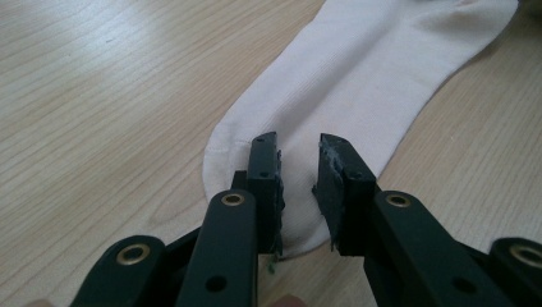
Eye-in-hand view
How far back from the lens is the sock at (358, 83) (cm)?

12.8cm

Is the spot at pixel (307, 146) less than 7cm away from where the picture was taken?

no

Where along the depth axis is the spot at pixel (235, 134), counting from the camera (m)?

0.103m

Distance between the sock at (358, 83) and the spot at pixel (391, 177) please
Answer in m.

0.045m

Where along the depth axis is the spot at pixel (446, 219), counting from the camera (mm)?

108mm

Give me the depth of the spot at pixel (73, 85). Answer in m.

0.130m

